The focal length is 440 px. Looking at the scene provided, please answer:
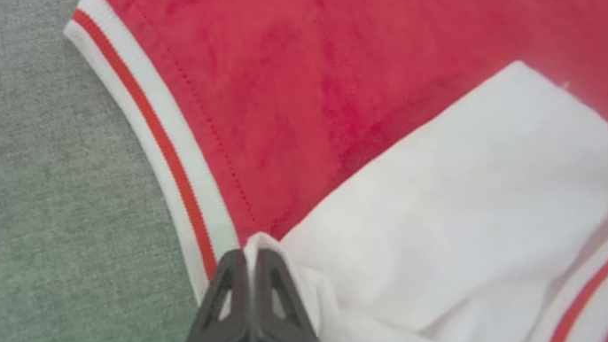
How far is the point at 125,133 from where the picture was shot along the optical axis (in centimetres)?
12.3

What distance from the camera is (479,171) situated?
11.6cm

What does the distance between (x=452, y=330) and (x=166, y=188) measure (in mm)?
81

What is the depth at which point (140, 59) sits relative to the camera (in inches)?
4.82

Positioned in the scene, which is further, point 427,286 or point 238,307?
point 427,286

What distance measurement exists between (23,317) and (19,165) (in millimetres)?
42

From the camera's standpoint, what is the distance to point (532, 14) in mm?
157

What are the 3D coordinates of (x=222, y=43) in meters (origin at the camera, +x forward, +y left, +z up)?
(0.127, 0.024, 0.037)

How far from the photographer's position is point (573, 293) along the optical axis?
11.5 cm

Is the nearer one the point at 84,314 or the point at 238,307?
the point at 238,307

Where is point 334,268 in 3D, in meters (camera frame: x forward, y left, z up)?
(0.105, -0.007, -0.024)

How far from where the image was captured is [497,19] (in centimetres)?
15.4

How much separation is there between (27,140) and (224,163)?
0.192 feet

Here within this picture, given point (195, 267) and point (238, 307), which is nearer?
point (238, 307)

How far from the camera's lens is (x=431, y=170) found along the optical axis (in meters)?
0.115

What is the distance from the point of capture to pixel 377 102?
0.444 ft

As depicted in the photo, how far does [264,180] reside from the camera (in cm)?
11.9

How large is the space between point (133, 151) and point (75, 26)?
1.61 inches

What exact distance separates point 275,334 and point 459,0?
0.130 m

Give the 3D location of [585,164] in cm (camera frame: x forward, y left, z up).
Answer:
(12.0, -7.3, 0.2)

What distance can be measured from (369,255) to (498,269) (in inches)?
1.29
